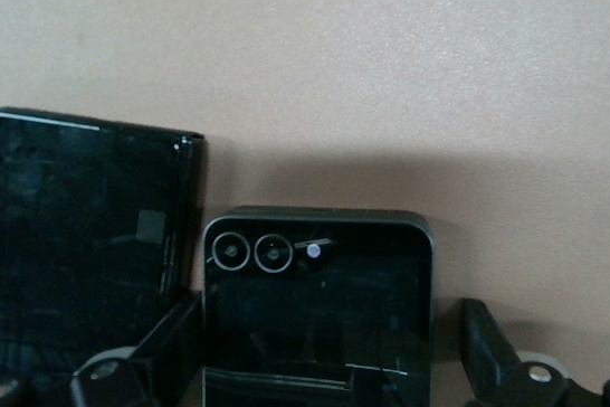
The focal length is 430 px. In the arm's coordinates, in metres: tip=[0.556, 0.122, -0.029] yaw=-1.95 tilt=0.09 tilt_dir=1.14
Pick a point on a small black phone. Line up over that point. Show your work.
Small black phone: at (318, 312)
Spot straight below the gripper: (333, 307)
Offset right in the picture ≈ 0.002 m
Offset up in the picture ≈ 0.016 m
Picture right, in the arm's axes = (cos(yaw), sin(yaw)) = (cos(-1.95), sin(-1.95)) = (-0.370, -0.929)
Picture up, in the arm's axes = (-sin(yaw), cos(yaw)) = (0.929, -0.370)
Move = offset right · picture right + offset up · picture up = 0.002 · (-0.370, -0.929) + 0.016 · (0.929, -0.370) = (0.014, -0.008) m
New position = tip + move = (0.556, 0.122) + (0.014, -0.008) = (0.570, 0.114) m
Distance to move = √(0.014² + (-0.008)²) = 0.016 m
Lined up before moving (within 0.02 m)? 0.016 < 0.02, so yes
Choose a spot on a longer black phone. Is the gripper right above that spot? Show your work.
Longer black phone: at (91, 240)
Spot straight below the gripper: (333, 307)
Offset right in the picture ≈ -0.074 m
Offset up in the picture ≈ 0.034 m
Picture right, in the arm's axes = (cos(yaw), sin(yaw)) = (cos(-1.95), sin(-1.95)) = (-0.370, -0.929)
Picture up, in the arm's axes = (-sin(yaw), cos(yaw)) = (0.929, -0.370)
Move = offset right · picture right + offset up · picture up = -0.074 · (-0.370, -0.929) + 0.034 · (0.929, -0.370) = (0.059, 0.056) m
New position = tip + move = (0.556, 0.122) + (0.059, 0.056) = (0.615, 0.178) m
Distance to move = √(0.059² + 0.056²) = 0.081 m
Lined up (within 0.02 m)? 0.081 ≥ 0.02, so no
